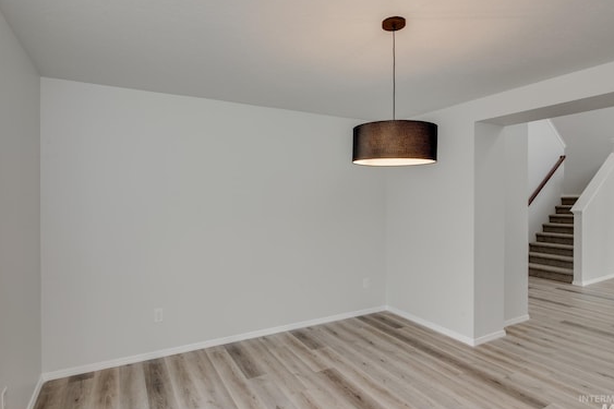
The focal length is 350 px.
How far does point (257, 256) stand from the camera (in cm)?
370

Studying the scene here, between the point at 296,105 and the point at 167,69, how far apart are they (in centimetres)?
137

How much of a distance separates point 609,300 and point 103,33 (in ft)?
21.3

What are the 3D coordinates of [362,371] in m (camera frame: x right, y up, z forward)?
(0.47, -1.40, 2.96)

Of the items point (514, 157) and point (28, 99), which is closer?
point (28, 99)

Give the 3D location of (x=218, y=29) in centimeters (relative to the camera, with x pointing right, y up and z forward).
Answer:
(-52, 102, 207)

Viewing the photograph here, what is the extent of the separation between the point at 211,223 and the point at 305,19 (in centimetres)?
215

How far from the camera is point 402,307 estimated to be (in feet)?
14.1

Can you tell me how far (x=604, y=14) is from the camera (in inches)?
73.0

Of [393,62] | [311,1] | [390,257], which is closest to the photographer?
[311,1]

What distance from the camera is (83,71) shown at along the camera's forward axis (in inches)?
107

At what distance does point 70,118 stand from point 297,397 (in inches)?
112

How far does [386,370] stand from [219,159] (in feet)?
8.01

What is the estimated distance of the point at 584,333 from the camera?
368 centimetres

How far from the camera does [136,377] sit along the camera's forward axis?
288cm

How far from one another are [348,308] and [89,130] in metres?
3.26

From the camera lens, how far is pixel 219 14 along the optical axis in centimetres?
190

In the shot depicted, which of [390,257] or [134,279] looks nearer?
[134,279]

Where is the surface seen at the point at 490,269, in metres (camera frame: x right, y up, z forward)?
(1.86, -0.66, 3.56)

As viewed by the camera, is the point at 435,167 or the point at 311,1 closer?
the point at 311,1

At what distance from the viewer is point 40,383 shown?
2.77m

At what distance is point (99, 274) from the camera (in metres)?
3.02

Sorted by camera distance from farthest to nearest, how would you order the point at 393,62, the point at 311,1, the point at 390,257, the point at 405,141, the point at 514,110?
the point at 390,257
the point at 514,110
the point at 393,62
the point at 405,141
the point at 311,1
